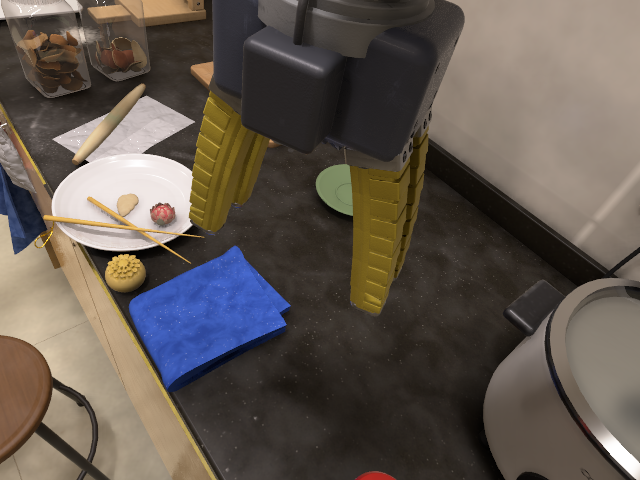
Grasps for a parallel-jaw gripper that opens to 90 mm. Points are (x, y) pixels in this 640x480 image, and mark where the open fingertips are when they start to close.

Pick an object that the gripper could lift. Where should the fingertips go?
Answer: [[97, 286], [155, 272]]

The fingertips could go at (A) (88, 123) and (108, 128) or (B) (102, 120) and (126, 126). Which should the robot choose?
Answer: B

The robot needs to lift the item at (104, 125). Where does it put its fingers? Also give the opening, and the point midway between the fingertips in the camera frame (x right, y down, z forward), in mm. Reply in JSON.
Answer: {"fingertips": [[94, 122], [132, 127]], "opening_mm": 62, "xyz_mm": [-357, -199, 760]}

